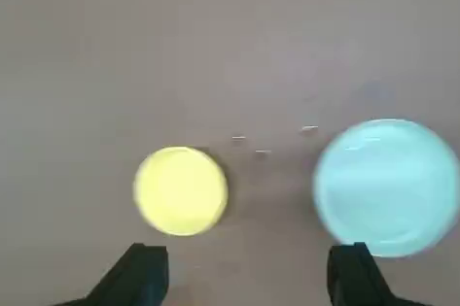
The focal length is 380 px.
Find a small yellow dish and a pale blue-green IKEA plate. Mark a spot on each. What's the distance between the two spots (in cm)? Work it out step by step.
Small yellow dish: at (179, 187), depth: about 52.6 cm
Pale blue-green IKEA plate: at (389, 187), depth: about 50.3 cm
Difference across the image: about 28.7 cm
Depth difference = 52.6 - 50.3 = 2.3 cm
Distance = sqrt(difference across the image^2 + depth difference^2) = sqrt(28.7^2 + 2.3^2) = 28.8 cm
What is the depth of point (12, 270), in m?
0.574
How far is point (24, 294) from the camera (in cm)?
57.4
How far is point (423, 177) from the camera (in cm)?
49.7
